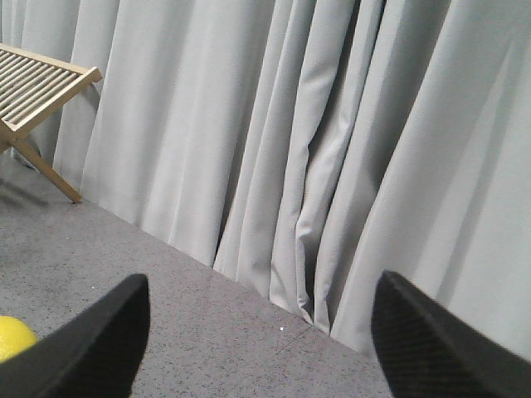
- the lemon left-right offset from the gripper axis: left 19.7 cm
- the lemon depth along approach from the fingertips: 16.7 cm
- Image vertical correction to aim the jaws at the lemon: down
